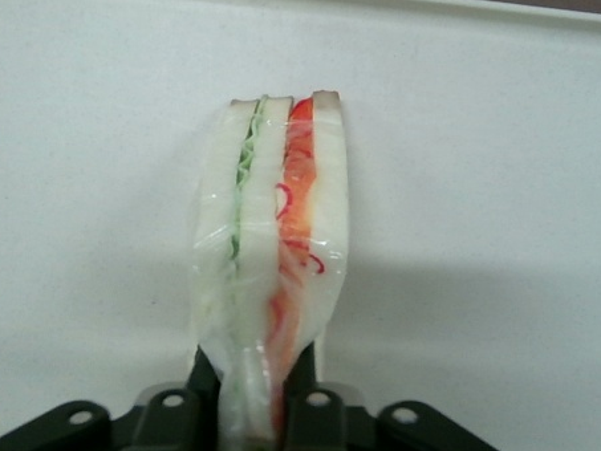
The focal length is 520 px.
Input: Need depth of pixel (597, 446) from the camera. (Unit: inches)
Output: 9.2 in
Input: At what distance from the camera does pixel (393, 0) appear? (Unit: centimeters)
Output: 21.2 cm
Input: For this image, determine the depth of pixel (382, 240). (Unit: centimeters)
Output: 22.2 cm
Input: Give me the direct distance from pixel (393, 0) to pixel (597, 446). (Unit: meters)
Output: 0.216 m
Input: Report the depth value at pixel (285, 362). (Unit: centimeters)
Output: 12.7 cm
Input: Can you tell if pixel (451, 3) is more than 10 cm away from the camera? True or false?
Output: true
